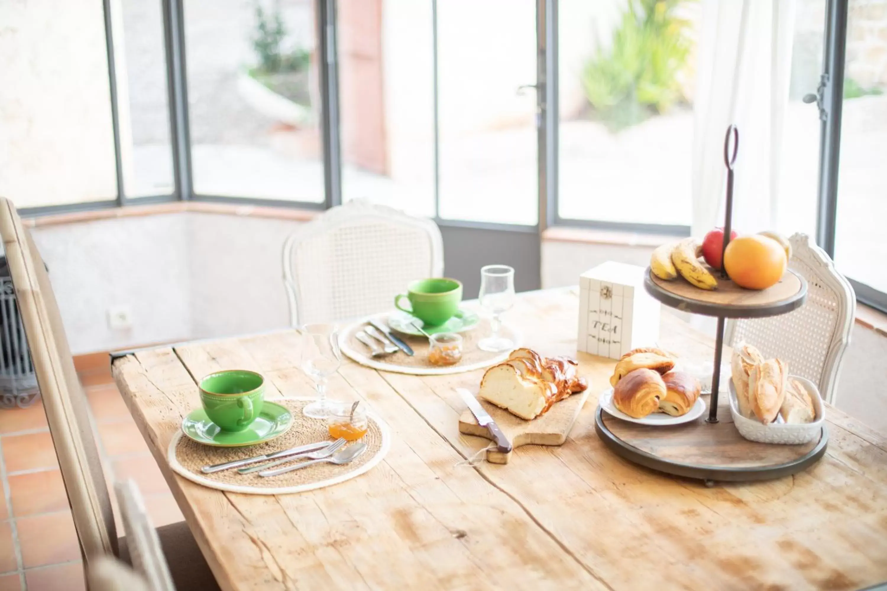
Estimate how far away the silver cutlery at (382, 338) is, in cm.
207.4
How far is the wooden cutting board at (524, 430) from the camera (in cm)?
163.1
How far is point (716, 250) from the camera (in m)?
1.538
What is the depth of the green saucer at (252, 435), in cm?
162.0
